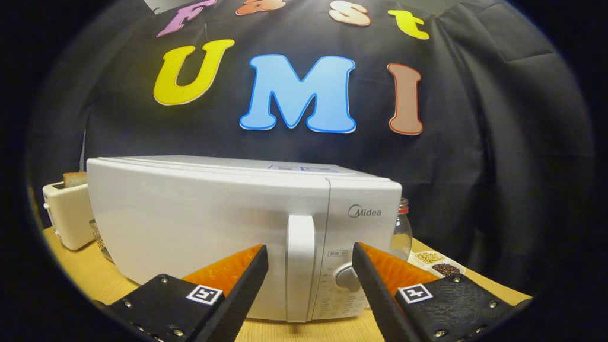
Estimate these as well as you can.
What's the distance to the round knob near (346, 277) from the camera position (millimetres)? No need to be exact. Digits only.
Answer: 167
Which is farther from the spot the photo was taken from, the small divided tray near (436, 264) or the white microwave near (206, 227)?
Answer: small divided tray
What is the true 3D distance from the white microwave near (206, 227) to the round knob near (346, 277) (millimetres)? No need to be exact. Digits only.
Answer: 149
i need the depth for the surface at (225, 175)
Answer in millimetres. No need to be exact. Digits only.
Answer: 158
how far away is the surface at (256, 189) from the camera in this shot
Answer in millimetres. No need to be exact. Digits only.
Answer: 158
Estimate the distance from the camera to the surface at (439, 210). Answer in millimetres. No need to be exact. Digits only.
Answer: 576
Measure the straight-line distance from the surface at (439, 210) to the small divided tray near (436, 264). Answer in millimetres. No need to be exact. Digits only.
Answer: 342
